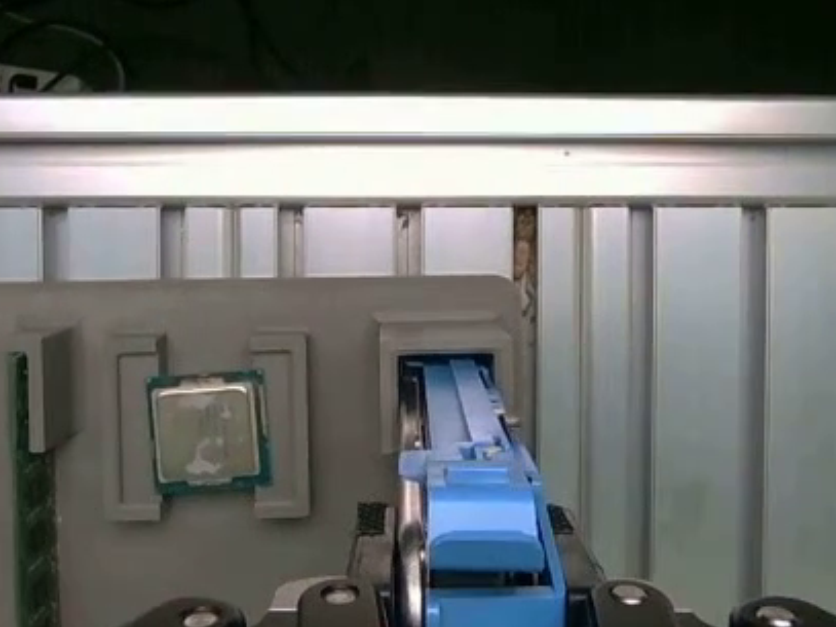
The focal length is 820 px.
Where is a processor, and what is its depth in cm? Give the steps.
Pixel: (208, 430)
Edges: (152, 438), (265, 428)
Size in pixels = sqrt((265 - 152)**2 + (438 - 428)**2) = 113 px
Real size ~ 3.6 cm
Distance from the camera = focal length * real size / size in pixels = 820 * 3.6 / 113 = 26.1 cm
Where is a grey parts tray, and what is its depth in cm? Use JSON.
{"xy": [323, 305], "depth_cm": 26.9}
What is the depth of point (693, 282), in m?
0.28
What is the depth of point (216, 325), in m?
0.27
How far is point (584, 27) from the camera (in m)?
1.12
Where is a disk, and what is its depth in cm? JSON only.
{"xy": [465, 428], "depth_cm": 17.3}
